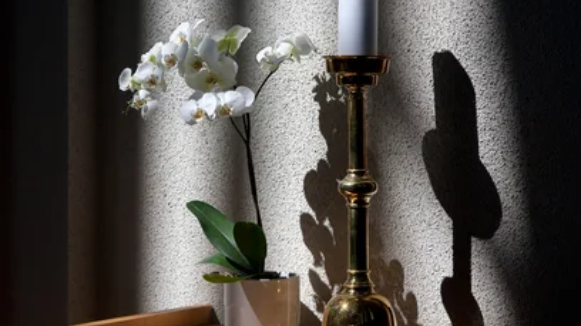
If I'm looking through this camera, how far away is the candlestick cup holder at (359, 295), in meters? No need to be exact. That's 2.64 meters.
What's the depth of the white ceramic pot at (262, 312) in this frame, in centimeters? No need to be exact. 274 centimeters.
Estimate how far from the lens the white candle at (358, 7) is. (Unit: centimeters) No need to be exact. The camera is 262 centimeters from the white candle at (358, 7).
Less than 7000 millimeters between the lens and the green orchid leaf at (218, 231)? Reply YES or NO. YES.
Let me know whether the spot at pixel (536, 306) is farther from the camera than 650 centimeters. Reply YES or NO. NO.
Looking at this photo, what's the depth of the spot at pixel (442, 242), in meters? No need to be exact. I'd estimate 2.74 meters.
